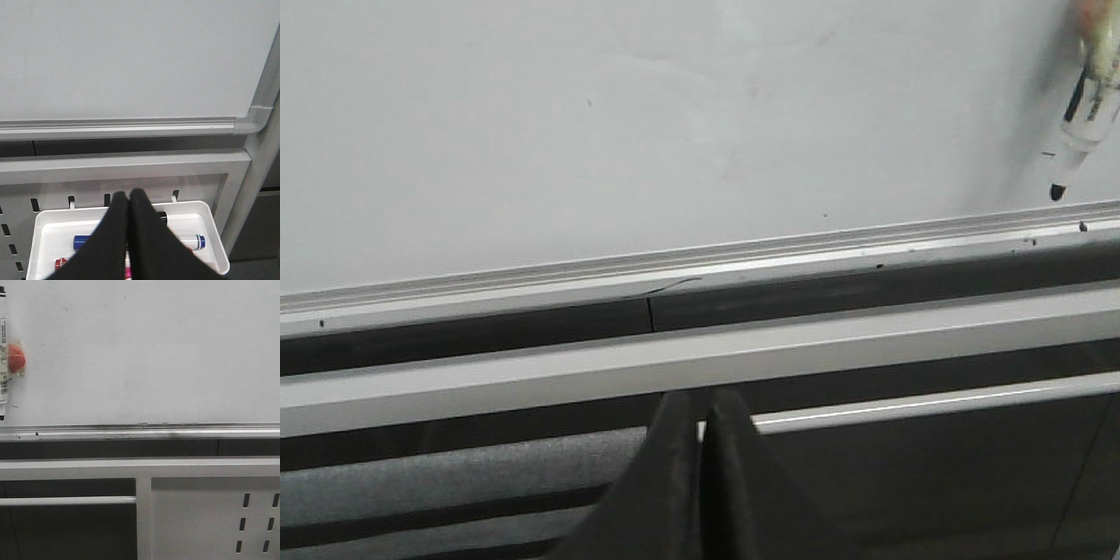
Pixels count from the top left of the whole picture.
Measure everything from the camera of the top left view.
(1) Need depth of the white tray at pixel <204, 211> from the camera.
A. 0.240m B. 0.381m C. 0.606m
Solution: B
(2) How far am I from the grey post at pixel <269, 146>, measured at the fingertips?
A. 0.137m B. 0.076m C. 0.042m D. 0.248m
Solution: D
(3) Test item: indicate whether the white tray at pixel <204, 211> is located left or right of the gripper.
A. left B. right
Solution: B
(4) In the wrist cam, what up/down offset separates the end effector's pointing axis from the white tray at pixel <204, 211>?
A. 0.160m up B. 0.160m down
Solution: B
